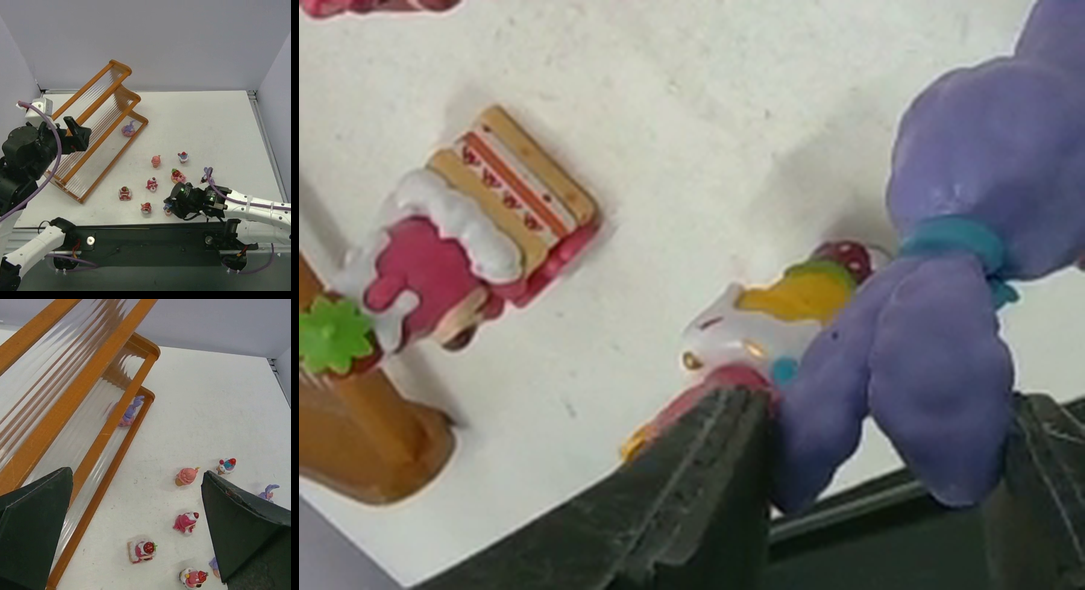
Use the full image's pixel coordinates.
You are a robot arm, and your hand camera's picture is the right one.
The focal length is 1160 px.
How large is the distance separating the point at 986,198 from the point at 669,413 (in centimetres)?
11.4

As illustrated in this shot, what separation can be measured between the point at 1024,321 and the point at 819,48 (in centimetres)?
7.0

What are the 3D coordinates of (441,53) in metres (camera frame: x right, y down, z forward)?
(-0.063, -0.062, 0.304)

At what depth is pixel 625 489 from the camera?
0.344ft

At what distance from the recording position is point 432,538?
0.61 metres

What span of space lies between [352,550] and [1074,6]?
26.49 inches

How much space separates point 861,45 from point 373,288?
5.31 inches

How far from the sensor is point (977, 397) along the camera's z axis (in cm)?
11.7

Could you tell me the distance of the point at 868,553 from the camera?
0.34 m

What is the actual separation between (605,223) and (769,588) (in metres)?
0.15

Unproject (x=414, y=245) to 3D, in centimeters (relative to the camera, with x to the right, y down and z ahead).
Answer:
(-6.5, -1.2, 28.9)

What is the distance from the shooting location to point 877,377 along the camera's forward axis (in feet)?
0.40

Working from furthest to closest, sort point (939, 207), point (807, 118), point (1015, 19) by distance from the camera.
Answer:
point (807, 118) → point (1015, 19) → point (939, 207)

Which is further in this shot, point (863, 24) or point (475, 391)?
point (475, 391)

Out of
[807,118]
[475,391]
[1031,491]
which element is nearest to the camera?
[1031,491]

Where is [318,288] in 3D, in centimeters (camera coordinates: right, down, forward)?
(-12.8, -0.3, 42.8)

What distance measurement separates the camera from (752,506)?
0.12m

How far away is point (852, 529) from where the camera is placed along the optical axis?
0.33 meters

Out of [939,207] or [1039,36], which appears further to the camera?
[1039,36]

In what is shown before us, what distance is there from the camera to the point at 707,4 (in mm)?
228

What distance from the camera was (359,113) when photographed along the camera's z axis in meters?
0.35

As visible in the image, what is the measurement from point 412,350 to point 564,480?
75 mm

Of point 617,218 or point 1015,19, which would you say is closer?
point 1015,19
